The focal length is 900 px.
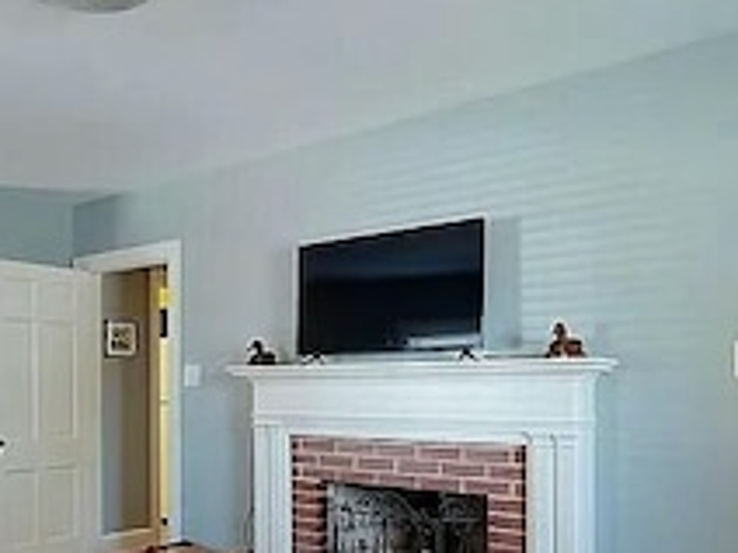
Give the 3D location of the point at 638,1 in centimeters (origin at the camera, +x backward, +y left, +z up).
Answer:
(-310, -76, 81)

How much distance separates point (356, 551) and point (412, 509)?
0.33 meters

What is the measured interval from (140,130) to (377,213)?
1.13 meters

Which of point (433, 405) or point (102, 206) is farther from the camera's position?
point (102, 206)

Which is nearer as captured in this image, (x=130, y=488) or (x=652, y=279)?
(x=652, y=279)

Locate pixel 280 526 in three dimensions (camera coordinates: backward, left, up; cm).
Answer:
(-414, 43, -118)

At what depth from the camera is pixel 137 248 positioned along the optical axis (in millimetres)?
5094

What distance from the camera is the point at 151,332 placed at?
613cm

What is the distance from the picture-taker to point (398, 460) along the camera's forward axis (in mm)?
3856

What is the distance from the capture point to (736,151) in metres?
3.43

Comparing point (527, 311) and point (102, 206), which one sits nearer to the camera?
point (527, 311)

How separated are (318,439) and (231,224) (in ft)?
4.21

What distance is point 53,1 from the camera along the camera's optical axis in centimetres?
250

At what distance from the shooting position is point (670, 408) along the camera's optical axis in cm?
347

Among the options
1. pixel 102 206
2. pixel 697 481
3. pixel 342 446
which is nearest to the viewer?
pixel 697 481

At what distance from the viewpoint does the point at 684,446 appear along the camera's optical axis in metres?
3.43

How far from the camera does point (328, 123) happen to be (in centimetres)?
415

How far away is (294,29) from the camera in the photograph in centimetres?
307

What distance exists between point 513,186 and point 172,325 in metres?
2.00

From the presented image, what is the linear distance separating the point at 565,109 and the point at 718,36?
0.54 m

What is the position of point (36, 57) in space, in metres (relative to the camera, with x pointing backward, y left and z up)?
(-3.08, 1.17, 0.77)

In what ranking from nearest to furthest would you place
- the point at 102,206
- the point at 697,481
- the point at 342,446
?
the point at 697,481 → the point at 342,446 → the point at 102,206

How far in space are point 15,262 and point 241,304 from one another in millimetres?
1433
